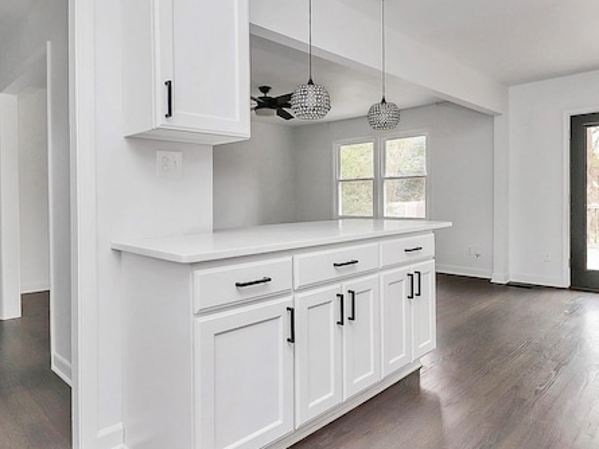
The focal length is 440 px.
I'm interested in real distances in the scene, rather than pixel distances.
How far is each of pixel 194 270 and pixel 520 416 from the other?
69.0 inches

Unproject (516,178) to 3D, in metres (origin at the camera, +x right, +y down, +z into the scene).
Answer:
(2.72, -0.58, 5.34)

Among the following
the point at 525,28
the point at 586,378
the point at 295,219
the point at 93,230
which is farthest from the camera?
the point at 295,219

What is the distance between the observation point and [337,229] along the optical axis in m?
2.39

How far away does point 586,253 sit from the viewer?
4.82 metres

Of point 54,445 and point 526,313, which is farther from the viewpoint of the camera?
point 526,313

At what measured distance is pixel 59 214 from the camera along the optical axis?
9.14 feet

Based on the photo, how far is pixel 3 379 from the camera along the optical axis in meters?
2.79

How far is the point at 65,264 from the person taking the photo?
110 inches

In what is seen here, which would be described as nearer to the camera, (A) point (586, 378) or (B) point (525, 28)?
(A) point (586, 378)

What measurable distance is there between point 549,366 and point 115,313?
2.55 metres

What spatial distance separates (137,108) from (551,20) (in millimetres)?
3218

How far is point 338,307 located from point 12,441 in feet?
5.14

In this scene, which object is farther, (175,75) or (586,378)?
(586,378)

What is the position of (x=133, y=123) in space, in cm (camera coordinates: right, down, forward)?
(-69, -43, 192)

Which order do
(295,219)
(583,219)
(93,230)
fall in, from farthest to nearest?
(295,219)
(583,219)
(93,230)

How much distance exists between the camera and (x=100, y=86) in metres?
1.93

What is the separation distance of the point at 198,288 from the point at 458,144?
5.37 metres

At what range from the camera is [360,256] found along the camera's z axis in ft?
6.95

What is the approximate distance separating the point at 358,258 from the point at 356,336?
1.22ft

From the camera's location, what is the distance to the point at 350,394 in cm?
209

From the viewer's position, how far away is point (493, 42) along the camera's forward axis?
382 cm

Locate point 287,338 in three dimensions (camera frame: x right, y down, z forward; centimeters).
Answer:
(-4, 45, 179)
